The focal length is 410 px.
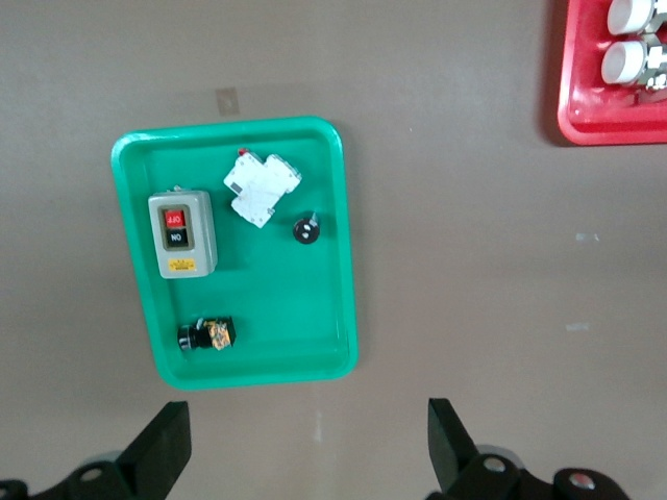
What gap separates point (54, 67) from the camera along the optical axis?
44.8 centimetres

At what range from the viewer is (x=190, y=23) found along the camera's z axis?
438 mm

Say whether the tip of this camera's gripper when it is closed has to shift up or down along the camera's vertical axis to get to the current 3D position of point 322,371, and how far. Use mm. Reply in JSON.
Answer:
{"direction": "down", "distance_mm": 91}

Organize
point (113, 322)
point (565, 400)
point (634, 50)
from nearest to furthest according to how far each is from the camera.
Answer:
point (634, 50), point (113, 322), point (565, 400)

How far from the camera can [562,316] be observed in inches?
21.42

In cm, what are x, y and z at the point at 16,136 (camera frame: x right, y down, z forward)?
(-37.5, -13.8, 46.8)

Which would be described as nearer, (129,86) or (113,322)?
(129,86)

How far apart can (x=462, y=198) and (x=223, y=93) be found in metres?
0.308

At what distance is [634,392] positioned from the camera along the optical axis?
22.81 inches

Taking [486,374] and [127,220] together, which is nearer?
[127,220]

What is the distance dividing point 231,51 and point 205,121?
0.082 m

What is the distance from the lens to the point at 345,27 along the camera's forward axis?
1.451 ft

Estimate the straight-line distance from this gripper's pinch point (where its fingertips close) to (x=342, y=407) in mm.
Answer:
443

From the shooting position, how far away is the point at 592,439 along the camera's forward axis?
1.971 ft

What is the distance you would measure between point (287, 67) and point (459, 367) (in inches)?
17.58

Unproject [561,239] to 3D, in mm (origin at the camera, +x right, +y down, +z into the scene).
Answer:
(287, -20, 514)

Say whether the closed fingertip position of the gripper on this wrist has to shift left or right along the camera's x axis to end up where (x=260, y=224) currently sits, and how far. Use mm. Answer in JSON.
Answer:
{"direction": "left", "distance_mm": 78}

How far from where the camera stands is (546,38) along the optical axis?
0.449m

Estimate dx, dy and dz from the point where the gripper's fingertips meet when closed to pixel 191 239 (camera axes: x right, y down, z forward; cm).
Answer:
(-15.3, -8.0, 28.9)

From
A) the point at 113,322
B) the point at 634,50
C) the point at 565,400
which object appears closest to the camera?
the point at 634,50

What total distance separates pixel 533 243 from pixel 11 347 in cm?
70.6

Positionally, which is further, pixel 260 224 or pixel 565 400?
pixel 565 400

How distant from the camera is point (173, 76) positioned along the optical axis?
45.3 cm

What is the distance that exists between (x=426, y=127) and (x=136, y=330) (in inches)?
17.97

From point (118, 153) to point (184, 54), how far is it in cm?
13.3

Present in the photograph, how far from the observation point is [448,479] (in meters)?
0.117

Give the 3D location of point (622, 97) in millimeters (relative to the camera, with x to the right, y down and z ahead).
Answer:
(332, -183, 465)
